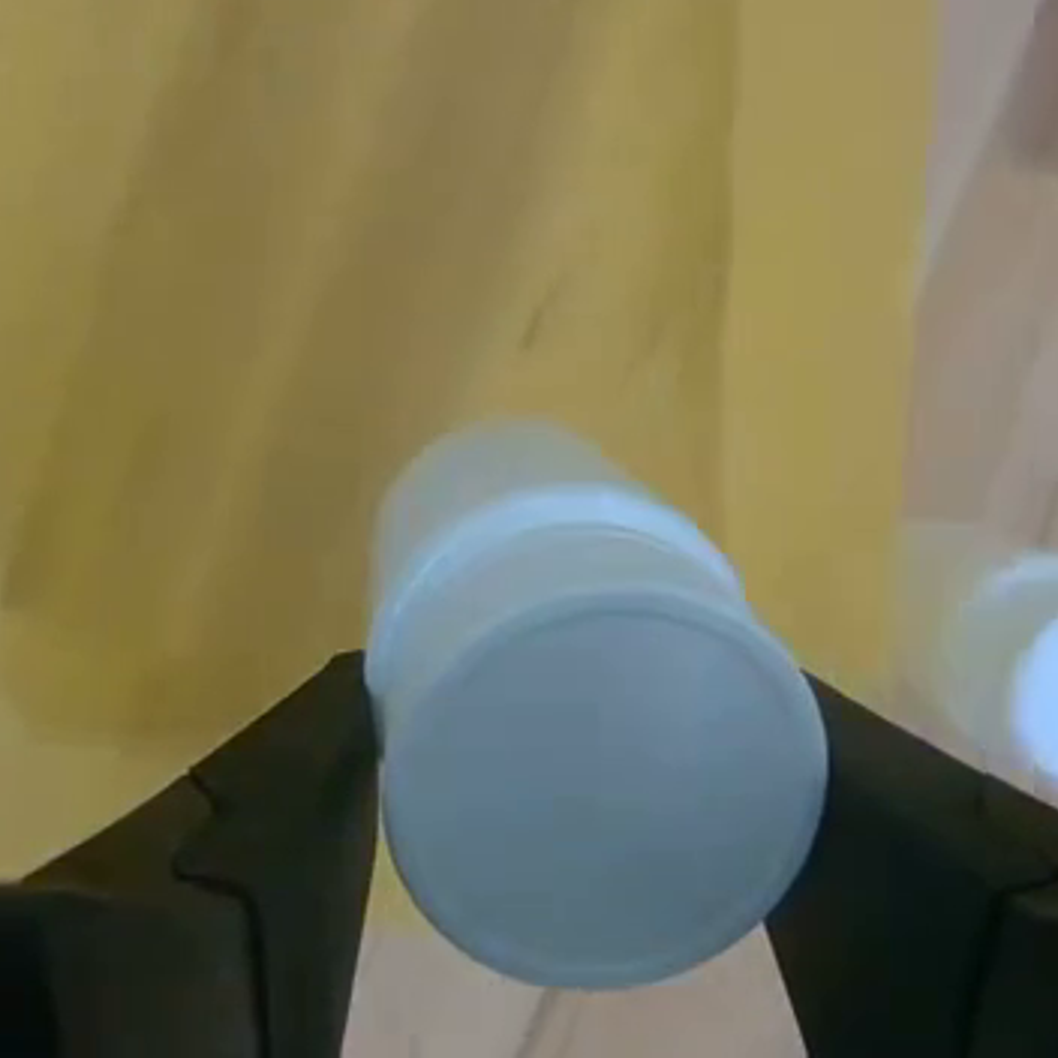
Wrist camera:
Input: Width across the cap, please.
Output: Around 0.036 metres, I'd say.
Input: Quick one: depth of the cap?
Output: 0.077 metres or so.
